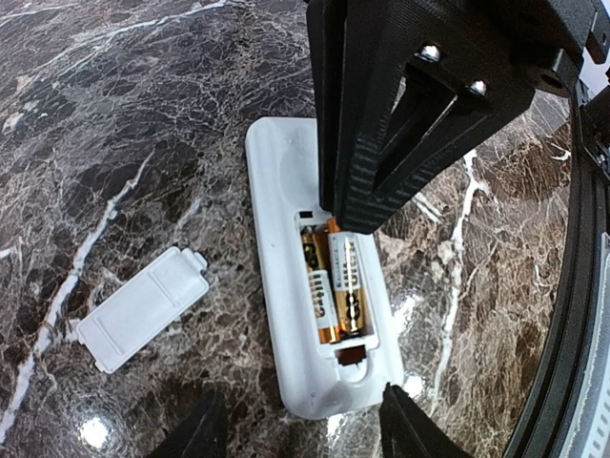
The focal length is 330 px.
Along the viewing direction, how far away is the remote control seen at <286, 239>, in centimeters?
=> approximately 12.3 centimeters
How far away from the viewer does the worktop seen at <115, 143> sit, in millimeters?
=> approximately 143 millimeters
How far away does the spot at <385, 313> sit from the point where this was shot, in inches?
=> approximately 4.8 inches
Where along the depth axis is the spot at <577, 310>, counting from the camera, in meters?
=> approximately 0.175 meters
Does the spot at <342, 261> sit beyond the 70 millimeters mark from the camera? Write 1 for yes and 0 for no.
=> 1
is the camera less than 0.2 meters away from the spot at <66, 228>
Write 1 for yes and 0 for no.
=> 1
